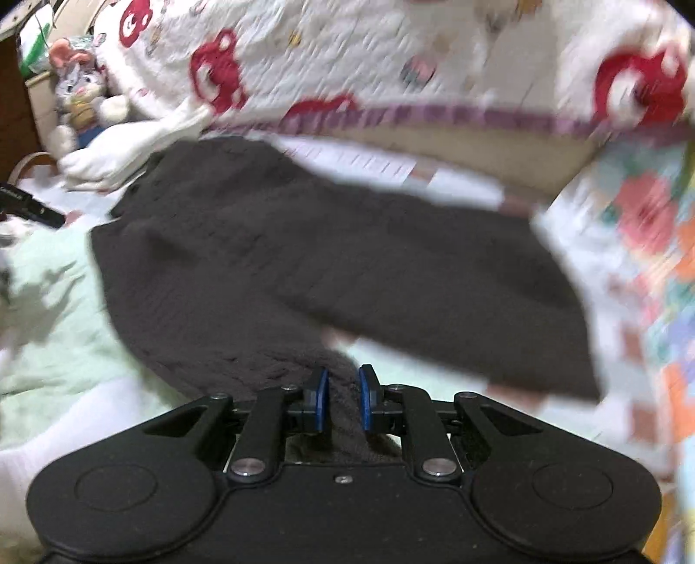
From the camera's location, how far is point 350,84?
589mm

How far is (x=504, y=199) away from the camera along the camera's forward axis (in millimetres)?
595

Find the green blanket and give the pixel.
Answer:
[52, 326]

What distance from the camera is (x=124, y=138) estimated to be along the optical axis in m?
0.609

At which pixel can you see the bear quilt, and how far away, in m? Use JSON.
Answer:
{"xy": [348, 56], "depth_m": 0.542}

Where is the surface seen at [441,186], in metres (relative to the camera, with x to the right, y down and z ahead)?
(0.203, -0.236, 0.608)

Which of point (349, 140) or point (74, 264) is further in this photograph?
point (349, 140)

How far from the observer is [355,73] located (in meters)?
0.564

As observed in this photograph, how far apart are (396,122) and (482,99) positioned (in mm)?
193

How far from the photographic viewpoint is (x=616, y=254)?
0.476 metres

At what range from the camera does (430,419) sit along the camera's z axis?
7.9cm

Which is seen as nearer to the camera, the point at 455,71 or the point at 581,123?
the point at 581,123

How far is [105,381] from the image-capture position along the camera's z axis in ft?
0.951

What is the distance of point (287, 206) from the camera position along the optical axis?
44.0cm

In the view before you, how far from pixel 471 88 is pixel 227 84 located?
60.8 centimetres

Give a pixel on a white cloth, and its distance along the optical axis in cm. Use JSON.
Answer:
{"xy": [125, 160], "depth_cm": 56.6}

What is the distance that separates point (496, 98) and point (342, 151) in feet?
1.194

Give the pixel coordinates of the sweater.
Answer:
(326, 261)

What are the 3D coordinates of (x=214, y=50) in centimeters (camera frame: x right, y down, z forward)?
(-33.4, -66.5, 61.8)

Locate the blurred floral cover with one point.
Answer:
(642,225)

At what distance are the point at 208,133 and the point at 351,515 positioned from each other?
0.971 m

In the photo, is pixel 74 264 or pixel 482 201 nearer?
pixel 74 264

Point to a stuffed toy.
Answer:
(81, 103)
